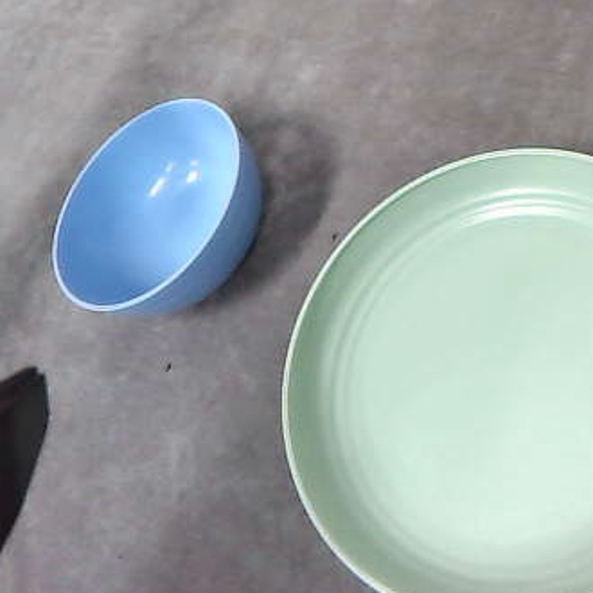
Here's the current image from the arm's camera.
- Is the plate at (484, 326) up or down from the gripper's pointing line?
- down
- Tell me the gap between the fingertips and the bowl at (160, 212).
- 40.6 centimetres
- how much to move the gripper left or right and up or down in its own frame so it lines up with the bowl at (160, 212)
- 11.6 centimetres left / 12.2 centimetres down
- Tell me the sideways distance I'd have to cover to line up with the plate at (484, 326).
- 6.3 centimetres right
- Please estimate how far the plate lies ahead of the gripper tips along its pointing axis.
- 21.8 centimetres
